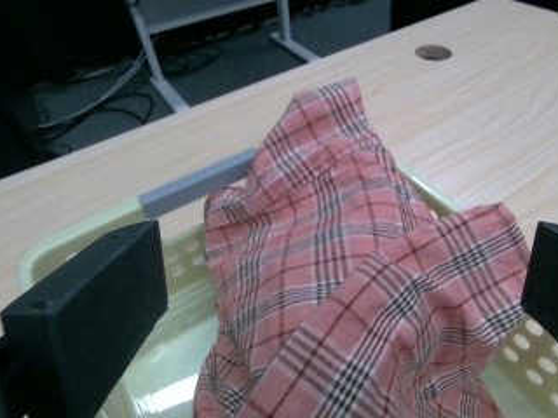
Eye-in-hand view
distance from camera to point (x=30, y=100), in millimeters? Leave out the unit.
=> 1978
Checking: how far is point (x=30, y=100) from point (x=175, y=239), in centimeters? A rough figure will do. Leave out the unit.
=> 216
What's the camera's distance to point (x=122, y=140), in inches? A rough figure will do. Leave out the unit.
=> 17
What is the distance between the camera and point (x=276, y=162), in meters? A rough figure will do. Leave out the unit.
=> 0.23
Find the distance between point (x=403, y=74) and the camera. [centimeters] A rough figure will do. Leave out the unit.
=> 47
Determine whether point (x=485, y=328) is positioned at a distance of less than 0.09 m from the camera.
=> no
